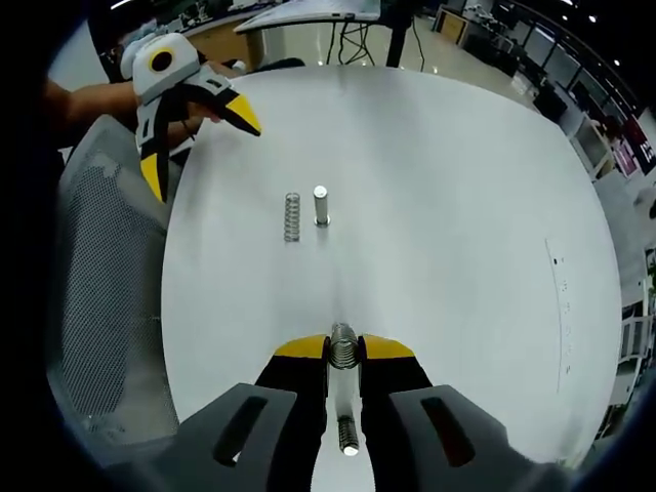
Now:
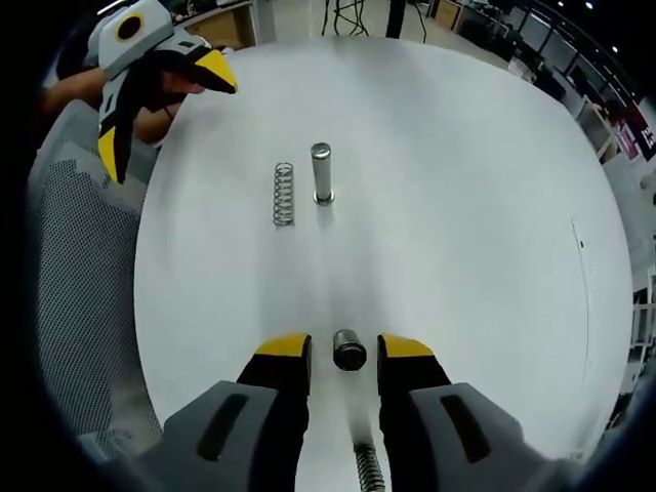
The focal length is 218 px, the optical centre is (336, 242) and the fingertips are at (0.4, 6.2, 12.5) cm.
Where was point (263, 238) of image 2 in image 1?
[275, 251]
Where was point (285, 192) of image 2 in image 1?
[293, 215]
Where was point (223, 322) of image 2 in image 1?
[241, 321]
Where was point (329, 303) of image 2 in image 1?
[325, 310]
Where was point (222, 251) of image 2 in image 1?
[242, 260]
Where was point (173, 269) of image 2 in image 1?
[199, 272]
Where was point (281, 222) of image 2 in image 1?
[289, 239]
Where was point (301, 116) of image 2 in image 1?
[307, 147]
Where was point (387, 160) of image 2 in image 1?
[375, 190]
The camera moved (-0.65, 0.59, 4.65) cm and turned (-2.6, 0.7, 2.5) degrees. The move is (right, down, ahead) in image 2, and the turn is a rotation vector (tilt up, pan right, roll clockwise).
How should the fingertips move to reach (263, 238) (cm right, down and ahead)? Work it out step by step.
In image 1: (275, 251)
Lens distortion: small
With the camera's turn undone = (275, 251) rotated by (2.6, -0.7, -2.5) degrees = (272, 244)
Parallax in x = 272 − 263 = 9 px, too small to triangulate
Depth by eye ≈ 16.2 cm
Right of the camera ≈ -5.6 cm
Down from the camera ≈ -0.3 cm
From the fingertips = (right, down, depth) − fingertips = (-5.6, -0.3, 16.2) − (0.4, 6.2, 12.5) = (-6.0, -6.5, 3.7) cm
Is that point where the fingertips would close? no
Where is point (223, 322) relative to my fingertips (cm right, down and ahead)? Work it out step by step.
In image 1: (241, 321)
Lens distortion: too large to triangulate
Depth by eye ≈ 14.1 cm
Right of the camera ≈ -8.5 cm
Down from the camera ≈ 6.1 cm
From the fingertips = (right, down, depth) − fingertips = (-8.5, 6.1, 14.1) − (0.4, 6.2, 12.5) = (-8.9, -0.1, 1.6) cm
Is that point where the fingertips would close? no
